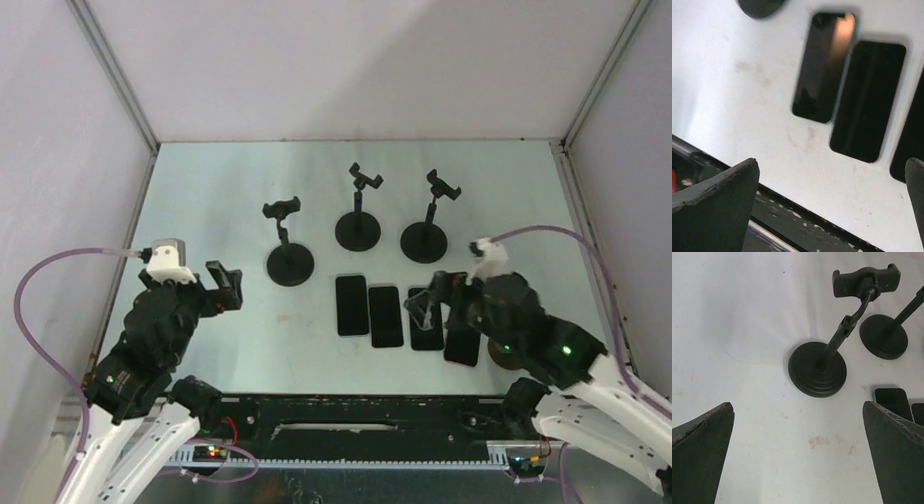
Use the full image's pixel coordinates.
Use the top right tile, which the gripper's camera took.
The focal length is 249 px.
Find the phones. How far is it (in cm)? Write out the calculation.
Pixel: (868, 100)
Endpoints: (852, 156), (881, 42)
Span in pixels = √((881 − 852)² + (156 − 42)²) = 118 px
True span ≈ 14.4 cm
Depth = focal length × true span ÷ span in pixels = 249 × 14.4 ÷ 118 = 30.4 cm
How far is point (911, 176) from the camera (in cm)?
13.7
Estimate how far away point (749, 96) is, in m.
0.399
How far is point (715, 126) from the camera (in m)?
0.434
